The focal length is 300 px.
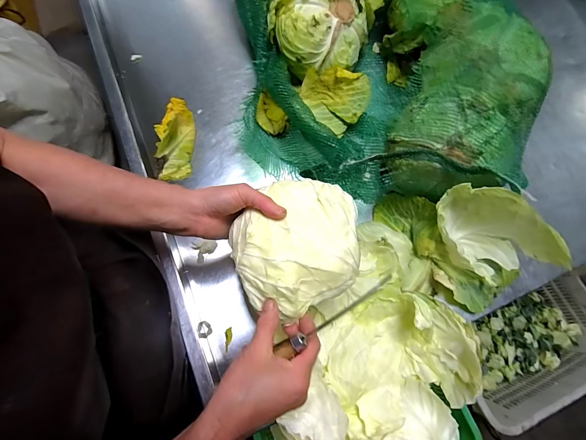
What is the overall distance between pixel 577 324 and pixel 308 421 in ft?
4.614

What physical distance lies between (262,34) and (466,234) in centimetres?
51.0

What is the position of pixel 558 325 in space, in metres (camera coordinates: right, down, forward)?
(1.045, 0.414, 1.191)

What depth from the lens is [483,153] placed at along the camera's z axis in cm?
44.5

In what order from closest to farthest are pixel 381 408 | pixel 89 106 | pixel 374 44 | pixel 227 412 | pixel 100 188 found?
pixel 227 412 < pixel 100 188 < pixel 381 408 < pixel 374 44 < pixel 89 106

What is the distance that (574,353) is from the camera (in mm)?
1146

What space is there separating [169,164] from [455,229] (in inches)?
20.04

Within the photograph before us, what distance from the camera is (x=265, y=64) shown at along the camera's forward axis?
0.553 m

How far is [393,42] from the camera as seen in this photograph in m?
0.615

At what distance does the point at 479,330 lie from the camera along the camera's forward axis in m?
1.206

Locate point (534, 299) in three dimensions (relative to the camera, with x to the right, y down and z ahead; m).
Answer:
(1.013, 0.332, 1.273)

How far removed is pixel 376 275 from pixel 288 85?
1.082 feet

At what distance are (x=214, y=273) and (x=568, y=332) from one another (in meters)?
1.411

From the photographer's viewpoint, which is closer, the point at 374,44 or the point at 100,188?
the point at 100,188

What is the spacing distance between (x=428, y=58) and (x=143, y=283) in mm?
615

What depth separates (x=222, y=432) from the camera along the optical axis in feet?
0.827

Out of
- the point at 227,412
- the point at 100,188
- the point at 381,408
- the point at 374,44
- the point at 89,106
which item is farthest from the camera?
the point at 89,106

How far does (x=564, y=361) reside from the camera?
1129 mm

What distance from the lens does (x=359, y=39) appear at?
0.565 metres

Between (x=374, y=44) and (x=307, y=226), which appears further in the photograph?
(x=374, y=44)

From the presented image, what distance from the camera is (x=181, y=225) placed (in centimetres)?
35.4

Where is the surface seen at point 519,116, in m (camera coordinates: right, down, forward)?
(0.383, -0.175, 0.514)

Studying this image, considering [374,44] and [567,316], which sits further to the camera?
[567,316]
